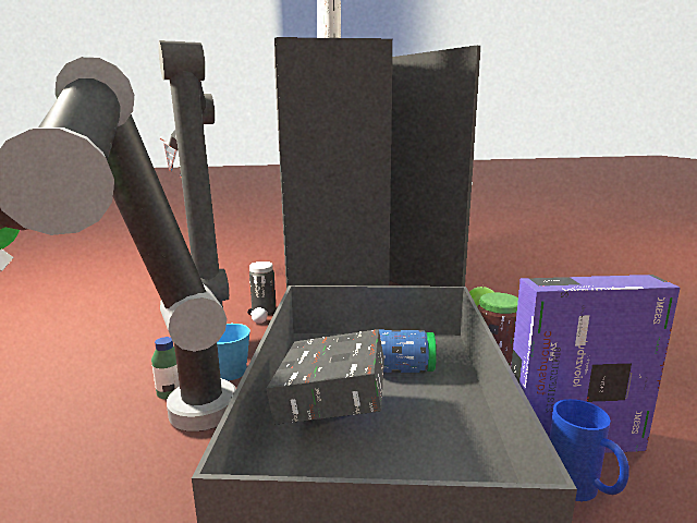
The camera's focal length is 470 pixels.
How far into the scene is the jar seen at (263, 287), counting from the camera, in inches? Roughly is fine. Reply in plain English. 46 inches from the camera.
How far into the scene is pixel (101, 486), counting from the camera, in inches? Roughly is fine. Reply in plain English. 26 inches from the camera.
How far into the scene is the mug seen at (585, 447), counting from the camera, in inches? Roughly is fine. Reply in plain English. 23 inches from the camera.
